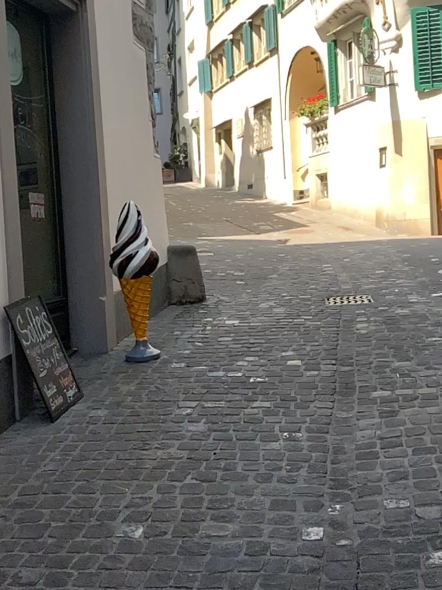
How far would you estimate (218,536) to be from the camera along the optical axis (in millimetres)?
2821

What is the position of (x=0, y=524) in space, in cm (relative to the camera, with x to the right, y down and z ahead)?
(-77, 80, 304)

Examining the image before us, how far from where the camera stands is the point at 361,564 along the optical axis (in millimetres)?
2588

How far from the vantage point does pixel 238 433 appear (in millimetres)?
3757

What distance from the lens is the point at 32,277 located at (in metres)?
4.57

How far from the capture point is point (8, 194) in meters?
4.19

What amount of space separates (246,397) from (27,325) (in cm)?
114

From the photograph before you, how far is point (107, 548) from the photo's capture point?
2.80 metres

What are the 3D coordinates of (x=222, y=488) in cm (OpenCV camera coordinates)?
(1, 71, 318)

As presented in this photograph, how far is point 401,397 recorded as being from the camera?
4.05m

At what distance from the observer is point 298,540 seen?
2.76m

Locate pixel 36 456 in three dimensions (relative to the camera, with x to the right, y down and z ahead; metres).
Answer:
(-0.78, 0.68, 3.64)

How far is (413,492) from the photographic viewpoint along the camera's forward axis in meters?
3.02
